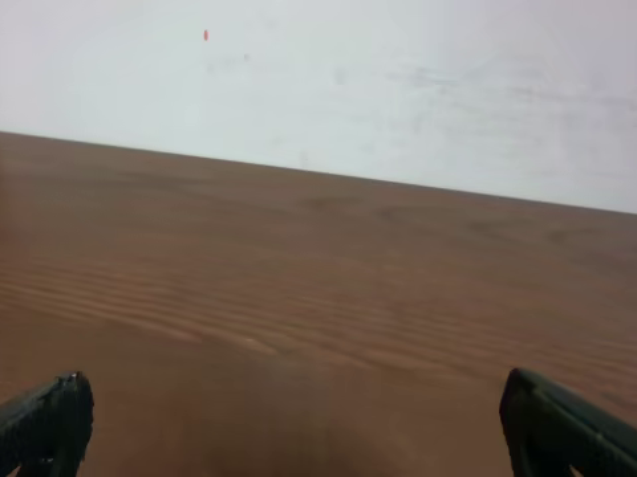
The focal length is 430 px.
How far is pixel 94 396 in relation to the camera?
0.882ft

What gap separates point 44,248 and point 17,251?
23mm

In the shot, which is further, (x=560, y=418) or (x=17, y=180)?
(x=17, y=180)

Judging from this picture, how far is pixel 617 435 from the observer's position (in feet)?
0.214

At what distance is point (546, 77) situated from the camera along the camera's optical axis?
20.93 inches

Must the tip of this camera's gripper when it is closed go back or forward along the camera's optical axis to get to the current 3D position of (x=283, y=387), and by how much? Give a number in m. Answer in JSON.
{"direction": "forward", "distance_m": 0.202}

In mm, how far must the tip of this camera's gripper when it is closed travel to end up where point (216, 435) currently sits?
194

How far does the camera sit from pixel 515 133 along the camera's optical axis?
0.568 meters

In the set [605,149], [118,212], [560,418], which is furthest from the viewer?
[605,149]

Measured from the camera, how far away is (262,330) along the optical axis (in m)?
0.340

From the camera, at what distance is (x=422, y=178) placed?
23.99 inches

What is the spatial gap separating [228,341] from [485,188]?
436mm

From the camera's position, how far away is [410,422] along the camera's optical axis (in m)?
0.288

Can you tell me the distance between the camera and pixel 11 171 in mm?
521

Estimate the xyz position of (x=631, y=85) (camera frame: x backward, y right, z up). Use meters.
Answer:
(-0.530, 0.367, 0.181)

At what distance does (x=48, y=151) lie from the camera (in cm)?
58.4

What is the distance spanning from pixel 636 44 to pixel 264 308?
0.511 m

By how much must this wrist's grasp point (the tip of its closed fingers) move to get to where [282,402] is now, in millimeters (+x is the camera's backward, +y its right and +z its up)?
(-191, -17, -76)

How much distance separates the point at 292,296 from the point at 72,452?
29.8 centimetres

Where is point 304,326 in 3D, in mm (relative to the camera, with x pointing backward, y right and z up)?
(-351, -12, -72)

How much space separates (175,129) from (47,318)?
0.358 metres

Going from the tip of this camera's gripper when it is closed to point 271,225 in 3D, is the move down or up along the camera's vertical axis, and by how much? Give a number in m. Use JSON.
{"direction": "up", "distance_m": 0.048}

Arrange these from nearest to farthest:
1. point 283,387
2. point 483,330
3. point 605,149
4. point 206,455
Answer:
point 206,455, point 283,387, point 483,330, point 605,149

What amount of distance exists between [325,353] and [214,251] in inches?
6.47

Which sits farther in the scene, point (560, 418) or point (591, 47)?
point (591, 47)

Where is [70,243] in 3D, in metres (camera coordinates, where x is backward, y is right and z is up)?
(-0.408, -0.245, -0.005)

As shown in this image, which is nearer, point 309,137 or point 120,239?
point 120,239
